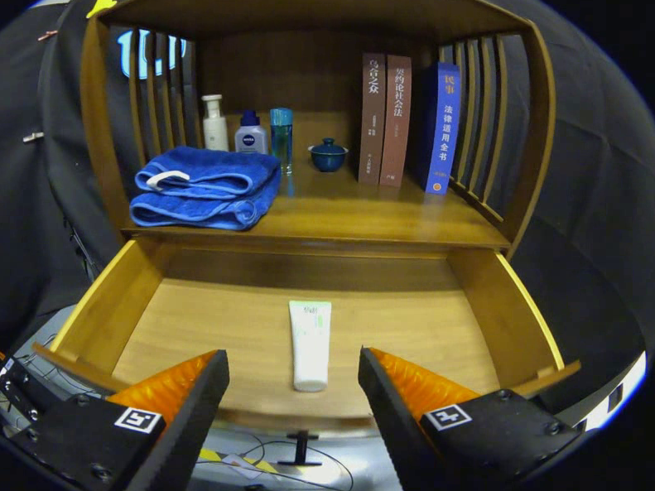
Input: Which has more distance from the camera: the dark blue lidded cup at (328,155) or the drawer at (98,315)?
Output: dark blue lidded cup
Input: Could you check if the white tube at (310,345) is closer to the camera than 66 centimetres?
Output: yep
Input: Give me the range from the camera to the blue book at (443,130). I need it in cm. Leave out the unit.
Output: 37.6
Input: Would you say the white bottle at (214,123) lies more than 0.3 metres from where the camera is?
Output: yep
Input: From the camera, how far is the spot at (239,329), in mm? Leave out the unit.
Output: 318
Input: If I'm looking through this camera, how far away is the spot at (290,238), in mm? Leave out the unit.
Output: 308
